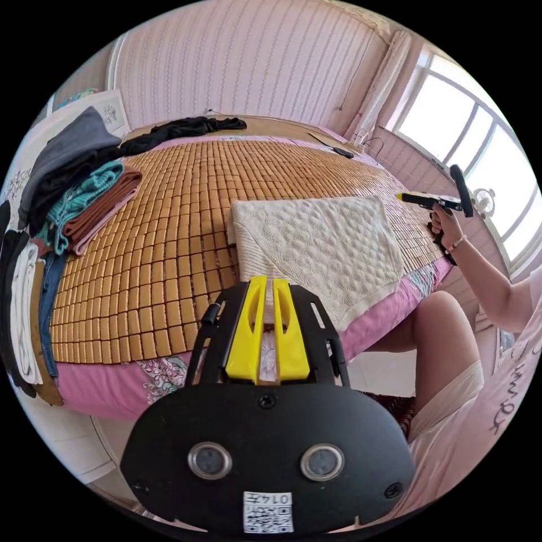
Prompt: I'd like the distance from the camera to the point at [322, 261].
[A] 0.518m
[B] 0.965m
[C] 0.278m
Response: C

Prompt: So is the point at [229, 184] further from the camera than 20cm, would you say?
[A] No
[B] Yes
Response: B

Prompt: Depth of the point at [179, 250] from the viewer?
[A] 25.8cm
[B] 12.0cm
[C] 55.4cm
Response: A

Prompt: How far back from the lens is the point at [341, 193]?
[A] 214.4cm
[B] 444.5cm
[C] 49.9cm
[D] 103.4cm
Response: C

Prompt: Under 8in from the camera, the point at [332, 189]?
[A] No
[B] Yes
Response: A

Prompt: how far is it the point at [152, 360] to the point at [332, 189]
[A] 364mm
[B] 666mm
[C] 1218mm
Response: B

